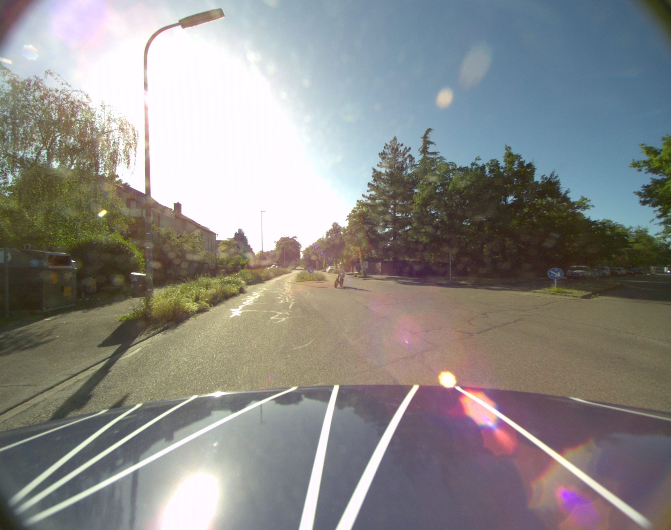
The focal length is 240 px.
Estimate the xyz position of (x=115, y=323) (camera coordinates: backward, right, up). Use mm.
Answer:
(-6264, -5882, -1494)

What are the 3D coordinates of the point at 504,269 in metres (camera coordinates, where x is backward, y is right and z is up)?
(-26.25, 18.66, -0.24)

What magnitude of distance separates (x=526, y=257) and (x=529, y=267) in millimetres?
1851

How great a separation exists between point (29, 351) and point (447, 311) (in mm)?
10454

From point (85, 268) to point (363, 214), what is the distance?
23887 millimetres

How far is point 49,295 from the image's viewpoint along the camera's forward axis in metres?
6.54

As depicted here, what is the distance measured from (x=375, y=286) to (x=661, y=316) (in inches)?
506

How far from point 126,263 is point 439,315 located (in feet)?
45.4

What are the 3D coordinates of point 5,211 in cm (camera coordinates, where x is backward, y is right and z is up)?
(-887, -1249, 213)

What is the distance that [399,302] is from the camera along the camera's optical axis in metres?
10.3

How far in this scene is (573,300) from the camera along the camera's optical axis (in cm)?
1097

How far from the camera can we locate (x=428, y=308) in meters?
8.92

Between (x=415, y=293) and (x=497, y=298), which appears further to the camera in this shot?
(x=415, y=293)

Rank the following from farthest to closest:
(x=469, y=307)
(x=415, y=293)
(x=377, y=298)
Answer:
(x=415, y=293), (x=377, y=298), (x=469, y=307)

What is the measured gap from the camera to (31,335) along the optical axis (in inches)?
202

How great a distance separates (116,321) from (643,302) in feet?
68.1

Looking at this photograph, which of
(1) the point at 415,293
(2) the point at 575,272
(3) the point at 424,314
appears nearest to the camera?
(3) the point at 424,314

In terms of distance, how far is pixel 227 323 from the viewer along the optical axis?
6.87 metres

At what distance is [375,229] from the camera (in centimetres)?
2703

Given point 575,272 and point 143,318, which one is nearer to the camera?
point 143,318

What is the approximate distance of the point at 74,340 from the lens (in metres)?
4.98

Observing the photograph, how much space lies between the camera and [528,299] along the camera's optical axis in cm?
1168
